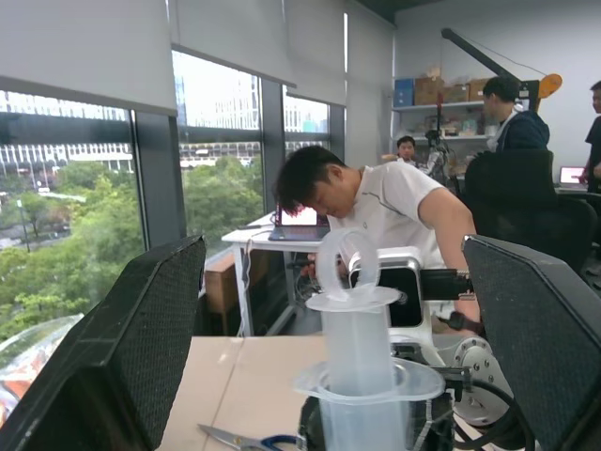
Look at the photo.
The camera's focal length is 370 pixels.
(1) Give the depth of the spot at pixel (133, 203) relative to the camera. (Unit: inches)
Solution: Roughly 57 inches.
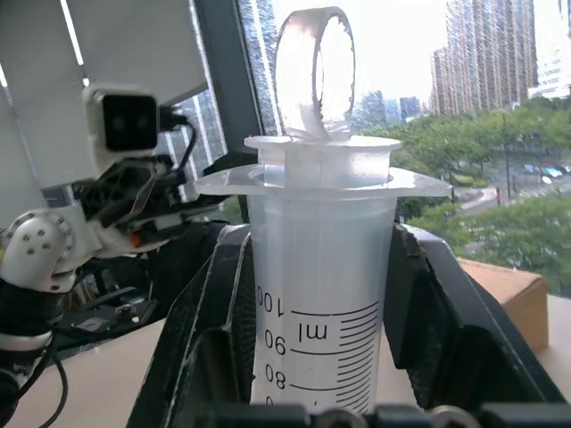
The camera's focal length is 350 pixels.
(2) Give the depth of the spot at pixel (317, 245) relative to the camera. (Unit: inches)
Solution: Roughly 3 inches.
